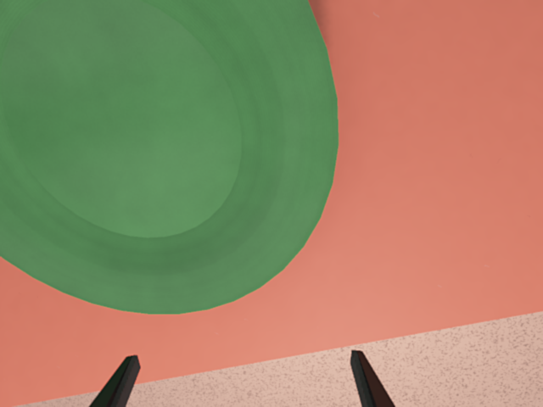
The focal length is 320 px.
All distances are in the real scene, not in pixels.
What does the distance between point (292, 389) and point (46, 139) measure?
1473mm

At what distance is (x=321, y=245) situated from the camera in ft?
0.729

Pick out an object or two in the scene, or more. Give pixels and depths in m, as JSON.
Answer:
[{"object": "plate", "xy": [162, 146], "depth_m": 0.197}]

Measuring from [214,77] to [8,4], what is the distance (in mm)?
111

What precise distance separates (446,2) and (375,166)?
86 mm

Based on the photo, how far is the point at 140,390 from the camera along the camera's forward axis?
1513 mm

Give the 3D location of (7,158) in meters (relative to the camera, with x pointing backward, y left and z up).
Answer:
(-0.209, 0.171, 0.029)

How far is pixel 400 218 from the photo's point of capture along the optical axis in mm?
207

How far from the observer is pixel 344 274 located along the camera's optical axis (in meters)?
0.231

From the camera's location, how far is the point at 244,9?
0.493 feet

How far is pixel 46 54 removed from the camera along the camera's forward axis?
0.587 feet

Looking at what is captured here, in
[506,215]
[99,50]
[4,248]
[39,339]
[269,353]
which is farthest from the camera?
[39,339]

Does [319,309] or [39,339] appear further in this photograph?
[39,339]

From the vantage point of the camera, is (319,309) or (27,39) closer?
(27,39)

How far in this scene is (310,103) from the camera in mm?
161

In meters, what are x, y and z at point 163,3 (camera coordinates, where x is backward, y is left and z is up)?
(-0.161, 0.054, 0.099)

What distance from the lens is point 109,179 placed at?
21.1cm

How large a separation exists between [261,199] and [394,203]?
0.273 ft
